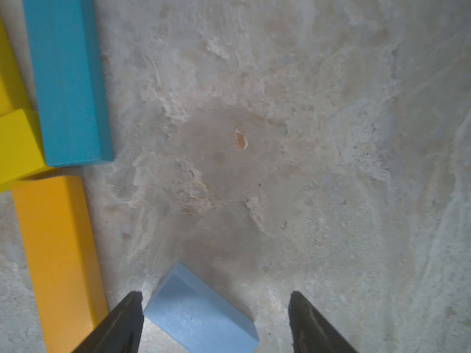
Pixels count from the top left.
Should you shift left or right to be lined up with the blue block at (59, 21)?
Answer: Left
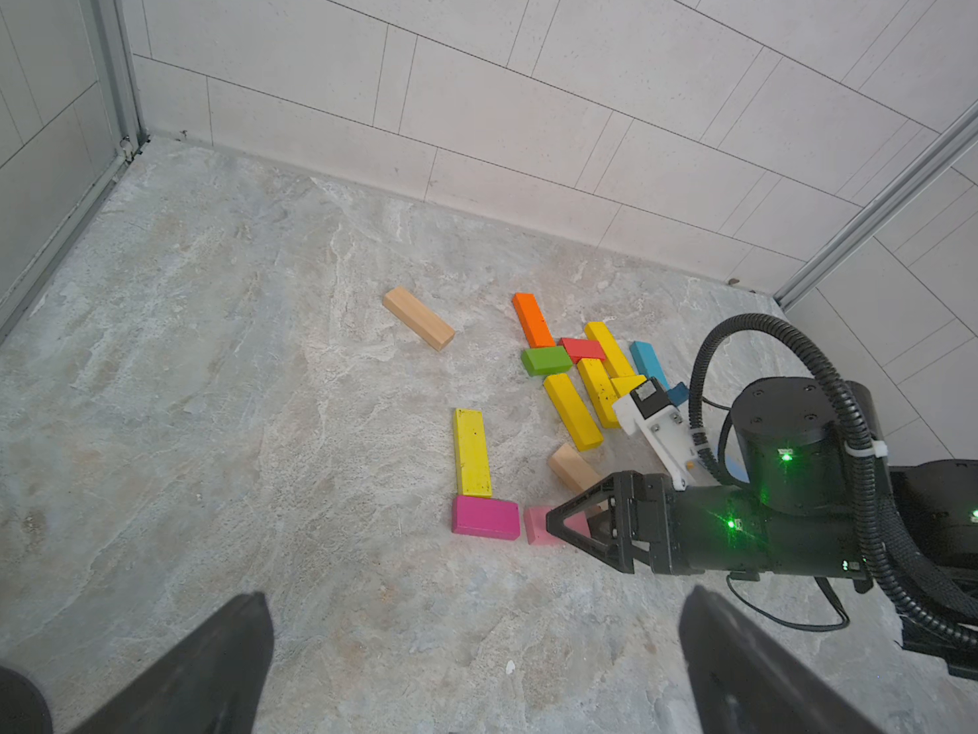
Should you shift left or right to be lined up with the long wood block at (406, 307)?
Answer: Left
